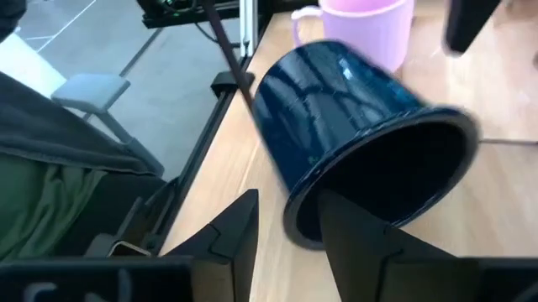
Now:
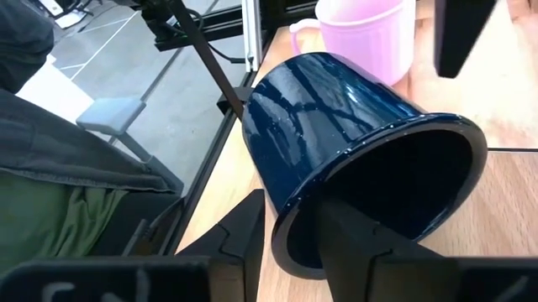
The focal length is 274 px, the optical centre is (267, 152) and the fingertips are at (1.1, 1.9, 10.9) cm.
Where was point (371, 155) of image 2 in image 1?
[379, 142]
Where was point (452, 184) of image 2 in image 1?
[445, 172]
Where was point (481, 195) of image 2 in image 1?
[467, 182]
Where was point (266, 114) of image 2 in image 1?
[278, 99]
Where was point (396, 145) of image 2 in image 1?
[400, 134]
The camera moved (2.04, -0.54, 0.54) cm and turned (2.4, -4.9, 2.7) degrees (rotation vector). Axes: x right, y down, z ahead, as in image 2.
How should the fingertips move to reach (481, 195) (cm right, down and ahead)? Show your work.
Match in image 1: (467, 182)
Lens distortion: small
Corrected for the turn = (467, 182) rotated by (-2.4, 4.9, -2.7) degrees = (508, 185)
Disparity in x = 508 - 481 = 27 px
Pixels from centre = 508 - 267 = 241 px
Depth = (focal length * move right - pixels from centre * move ahead) / disparity = (274 * 2.04 - 241 * 0.54) / 27 = (558.96 - 130.14) / 27 = 428.82 / 27 = 15.9 cm
Right of the camera ≈ 12.6 cm
Down from the camera ≈ 2.5 cm
From the fingertips = (right, down, depth) - fingertips = (12.6, 2.5, 15.9) - (1.1, 1.9, 10.9) = (11.5, 0.6, 5.0) cm
Between the fingers? no
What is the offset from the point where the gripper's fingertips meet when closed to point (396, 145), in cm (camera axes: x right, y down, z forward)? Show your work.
Match in image 1: (400, 134)
Lens distortion: small
Corrected for the turn = (400, 134) rotated by (-2.4, 4.9, -2.7) degrees = (429, 138)
Disparity in x = 429 - 396 = 33 px
Pixels from centre = 429 - 267 = 162 px
Depth = (focal length * move right - pixels from centre * move ahead) / disparity = (274 * 2.04 - 162 * 0.54) / 33 = (558.96 - 87.48) / 33 = 471.48 / 33 = 14.3 cm
Right of the camera = (x - centre x) * depth / focal length = (396 - 267) * 14.3 / 274 = 6.7 cm
Down from the camera = (y - centre y) * depth / focal length = (145 - 152) * 14.3 / 274 = -0.4 cm
From the fingertips = (right, down, depth) - fingertips = (6.7, -0.4, 14.3) - (1.1, 1.9, 10.9) = (5.6, -2.3, 3.4) cm
Between the fingers? no
